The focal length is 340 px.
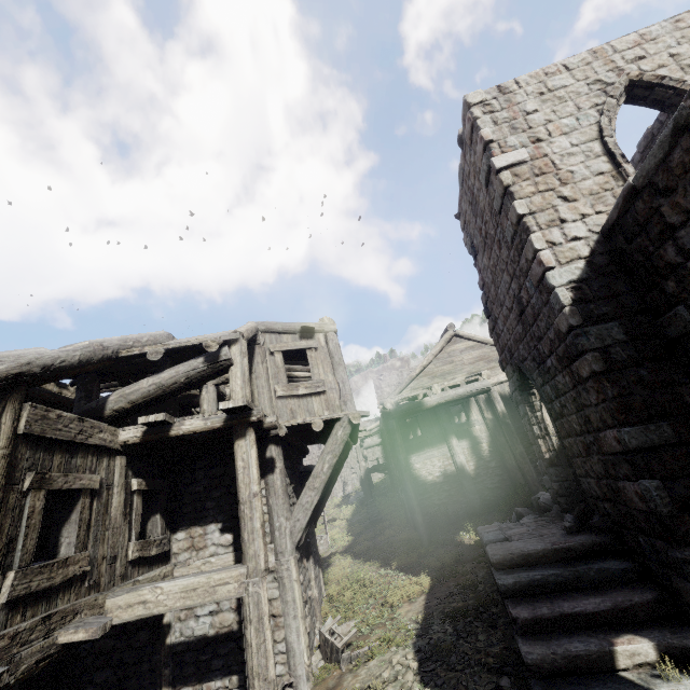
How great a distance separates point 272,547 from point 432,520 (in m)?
9.66

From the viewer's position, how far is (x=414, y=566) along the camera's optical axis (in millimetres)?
11484

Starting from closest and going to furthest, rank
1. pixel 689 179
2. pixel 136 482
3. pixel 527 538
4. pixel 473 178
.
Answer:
pixel 689 179 → pixel 136 482 → pixel 527 538 → pixel 473 178

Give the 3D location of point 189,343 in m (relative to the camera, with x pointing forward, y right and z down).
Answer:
(7.02, -3.17, -0.03)

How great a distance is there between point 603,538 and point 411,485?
304 inches

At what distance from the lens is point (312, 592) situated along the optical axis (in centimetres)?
902

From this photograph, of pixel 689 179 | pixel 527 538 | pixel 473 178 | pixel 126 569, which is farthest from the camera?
pixel 473 178

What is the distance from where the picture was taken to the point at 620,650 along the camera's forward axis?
487 centimetres

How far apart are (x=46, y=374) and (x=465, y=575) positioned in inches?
427

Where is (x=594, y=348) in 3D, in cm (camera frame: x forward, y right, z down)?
(575, 416, 6)

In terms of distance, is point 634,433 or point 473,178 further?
point 473,178

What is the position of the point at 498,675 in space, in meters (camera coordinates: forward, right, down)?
(5.56, 2.48, 5.33)

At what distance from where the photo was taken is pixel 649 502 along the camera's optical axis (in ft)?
16.7

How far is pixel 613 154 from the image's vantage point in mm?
6680

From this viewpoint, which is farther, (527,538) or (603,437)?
(527,538)

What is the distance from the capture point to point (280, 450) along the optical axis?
28.9 feet

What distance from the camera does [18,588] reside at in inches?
166

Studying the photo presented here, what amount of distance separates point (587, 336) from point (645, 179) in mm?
2421

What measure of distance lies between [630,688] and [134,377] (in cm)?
1311

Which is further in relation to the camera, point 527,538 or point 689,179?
point 527,538

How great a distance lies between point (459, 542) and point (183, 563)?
9.24 metres

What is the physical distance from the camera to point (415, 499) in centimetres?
1347

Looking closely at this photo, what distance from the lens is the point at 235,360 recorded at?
725cm
